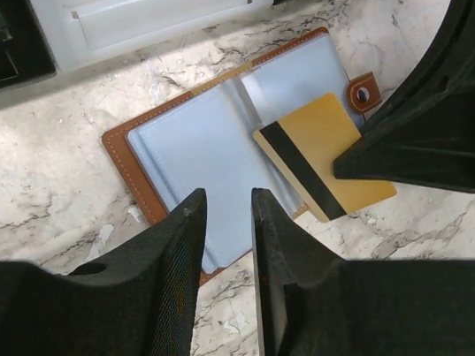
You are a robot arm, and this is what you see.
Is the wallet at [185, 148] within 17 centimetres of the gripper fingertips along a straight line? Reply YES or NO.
YES
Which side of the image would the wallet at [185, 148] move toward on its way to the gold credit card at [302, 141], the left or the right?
right
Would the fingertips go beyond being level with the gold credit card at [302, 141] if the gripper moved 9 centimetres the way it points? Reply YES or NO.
YES
